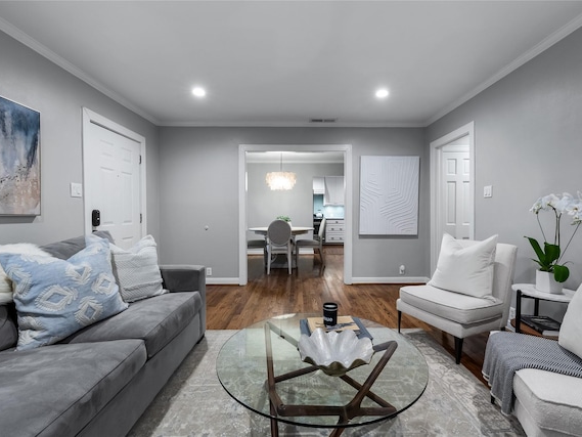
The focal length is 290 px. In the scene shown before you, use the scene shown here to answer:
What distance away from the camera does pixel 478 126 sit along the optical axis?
2.94m

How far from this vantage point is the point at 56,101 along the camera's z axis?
2452 millimetres

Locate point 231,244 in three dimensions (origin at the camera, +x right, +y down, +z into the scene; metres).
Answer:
(-0.85, 0.37, 4.23)

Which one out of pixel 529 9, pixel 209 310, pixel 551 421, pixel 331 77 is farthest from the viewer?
pixel 209 310

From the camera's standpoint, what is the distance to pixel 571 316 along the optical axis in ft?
4.25

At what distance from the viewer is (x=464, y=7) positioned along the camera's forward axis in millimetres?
1753

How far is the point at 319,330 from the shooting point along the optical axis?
141 centimetres

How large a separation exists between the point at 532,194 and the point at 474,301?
1.04 metres

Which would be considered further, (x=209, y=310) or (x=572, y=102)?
(x=209, y=310)

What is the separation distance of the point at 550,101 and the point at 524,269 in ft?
4.38

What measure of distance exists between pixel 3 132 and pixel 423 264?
4.63 meters

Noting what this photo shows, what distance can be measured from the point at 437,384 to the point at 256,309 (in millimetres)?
1967

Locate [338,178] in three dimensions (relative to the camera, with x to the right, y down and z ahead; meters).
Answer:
(1.35, -1.13, 8.13)

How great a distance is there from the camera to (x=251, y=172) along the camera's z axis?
793cm

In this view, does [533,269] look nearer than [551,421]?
No

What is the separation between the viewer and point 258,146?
13.7 ft

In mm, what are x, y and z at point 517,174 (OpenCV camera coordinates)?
(1969, -383, 2422)

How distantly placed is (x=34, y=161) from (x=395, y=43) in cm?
283

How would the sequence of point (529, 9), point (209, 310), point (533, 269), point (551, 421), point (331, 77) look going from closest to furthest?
point (551, 421) → point (529, 9) → point (533, 269) → point (331, 77) → point (209, 310)

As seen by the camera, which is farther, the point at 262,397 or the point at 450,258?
the point at 450,258

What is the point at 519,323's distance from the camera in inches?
74.5

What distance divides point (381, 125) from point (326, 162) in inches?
154

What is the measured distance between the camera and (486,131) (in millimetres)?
2821
